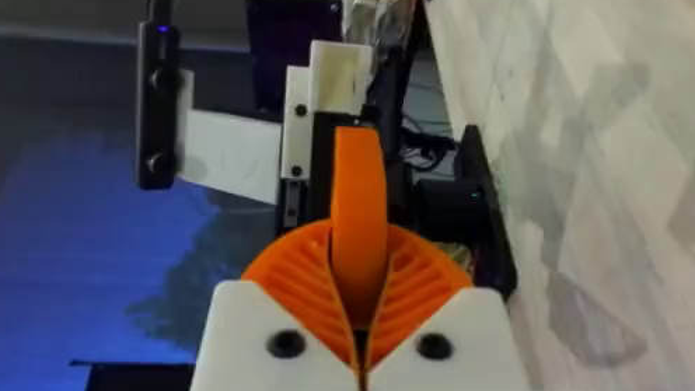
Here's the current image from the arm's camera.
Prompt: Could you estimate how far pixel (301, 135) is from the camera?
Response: 33.5 cm

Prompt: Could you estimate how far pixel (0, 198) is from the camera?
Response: 259.6 cm

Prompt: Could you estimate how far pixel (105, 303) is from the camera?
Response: 240.9 cm

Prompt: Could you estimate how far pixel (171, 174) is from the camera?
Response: 40.0 cm

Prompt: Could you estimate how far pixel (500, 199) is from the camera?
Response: 47.8 cm

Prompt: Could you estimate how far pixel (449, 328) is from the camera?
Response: 12.0 cm

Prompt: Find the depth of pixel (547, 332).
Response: 37.2 cm

